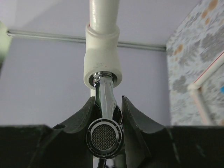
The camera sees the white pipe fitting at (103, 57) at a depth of 14 centimetres.
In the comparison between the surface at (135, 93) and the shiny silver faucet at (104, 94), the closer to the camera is the shiny silver faucet at (104, 94).
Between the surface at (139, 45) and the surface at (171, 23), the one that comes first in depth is the surface at (171, 23).
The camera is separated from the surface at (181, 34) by 66 centimetres.
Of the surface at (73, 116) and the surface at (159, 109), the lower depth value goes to the surface at (73, 116).
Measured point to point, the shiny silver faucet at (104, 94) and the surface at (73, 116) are 4 centimetres apart.
